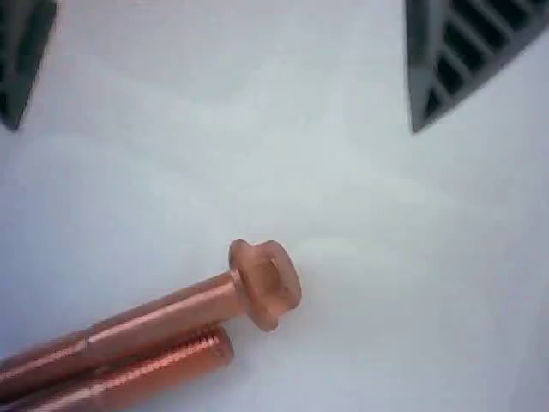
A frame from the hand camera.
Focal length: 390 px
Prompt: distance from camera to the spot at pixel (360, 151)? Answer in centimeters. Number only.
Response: 20.3

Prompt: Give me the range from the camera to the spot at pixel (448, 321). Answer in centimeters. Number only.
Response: 19.9

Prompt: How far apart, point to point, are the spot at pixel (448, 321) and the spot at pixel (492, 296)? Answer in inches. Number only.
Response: 1.1

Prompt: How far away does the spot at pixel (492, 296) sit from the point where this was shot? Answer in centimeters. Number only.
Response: 20.1

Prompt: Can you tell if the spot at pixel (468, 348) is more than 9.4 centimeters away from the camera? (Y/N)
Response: Y

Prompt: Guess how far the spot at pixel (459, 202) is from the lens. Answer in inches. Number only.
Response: 8.0

